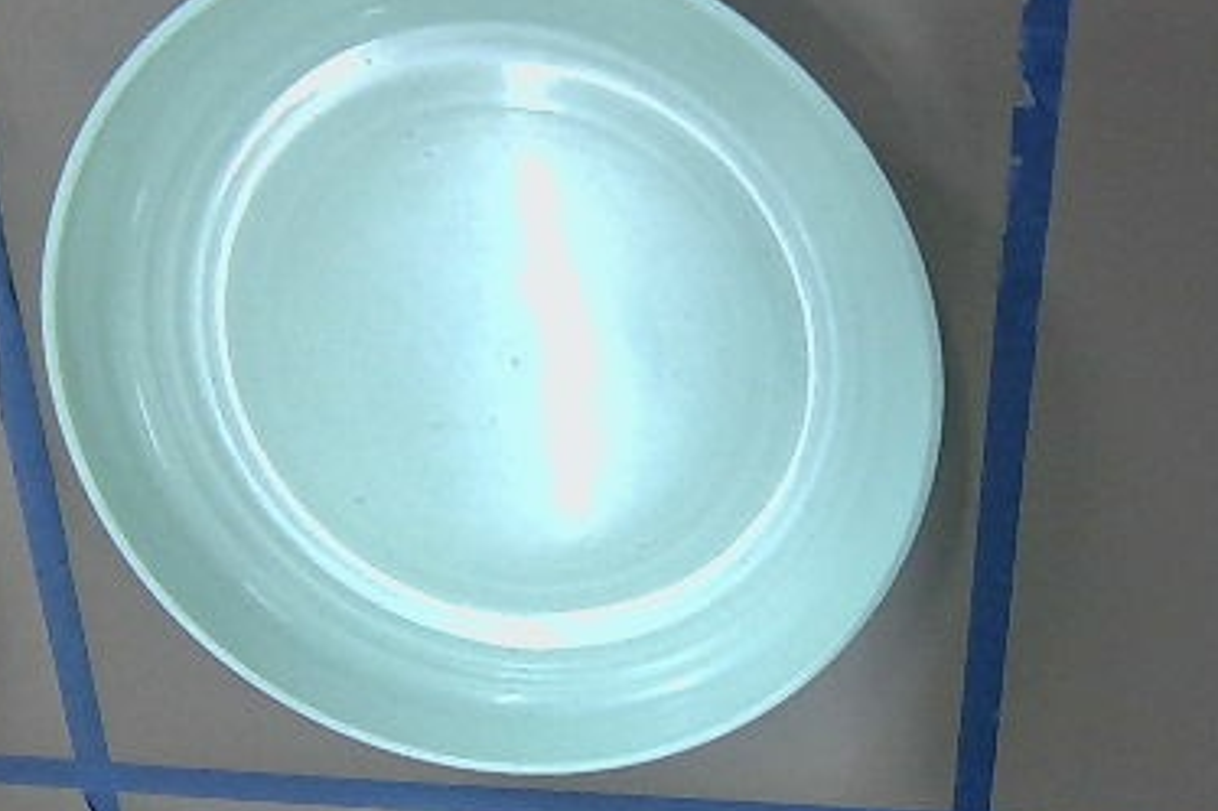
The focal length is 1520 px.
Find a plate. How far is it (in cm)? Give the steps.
Pixel: (496, 337)
Edges: (47, 345), (936, 345)
Size in pixels = 936 − 47 = 889 px
Physical size ≈ 19.4 cm
Distance = focal length × physical size / size in pixels = 1520 × 19.4 / 889 = 33.2 cm
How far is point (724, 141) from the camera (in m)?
0.32
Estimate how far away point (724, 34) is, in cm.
30.0
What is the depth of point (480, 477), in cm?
36.1
